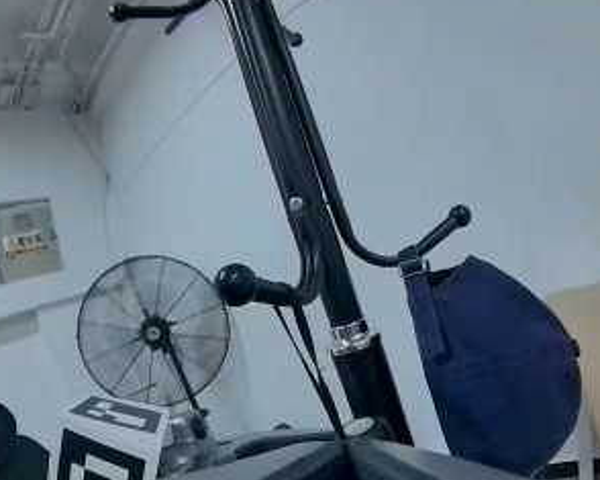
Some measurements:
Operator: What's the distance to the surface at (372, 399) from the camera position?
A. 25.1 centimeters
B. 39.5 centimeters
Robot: A
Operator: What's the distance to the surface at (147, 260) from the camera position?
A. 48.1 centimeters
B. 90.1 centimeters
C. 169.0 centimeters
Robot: C
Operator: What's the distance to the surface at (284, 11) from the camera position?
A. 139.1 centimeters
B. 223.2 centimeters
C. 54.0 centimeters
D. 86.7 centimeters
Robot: A
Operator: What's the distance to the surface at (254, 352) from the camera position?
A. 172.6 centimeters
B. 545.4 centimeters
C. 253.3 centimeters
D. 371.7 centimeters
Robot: A
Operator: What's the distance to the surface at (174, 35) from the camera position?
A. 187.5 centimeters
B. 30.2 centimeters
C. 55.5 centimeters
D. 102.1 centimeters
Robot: A
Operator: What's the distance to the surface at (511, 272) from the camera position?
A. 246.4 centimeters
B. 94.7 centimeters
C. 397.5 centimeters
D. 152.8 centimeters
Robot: B
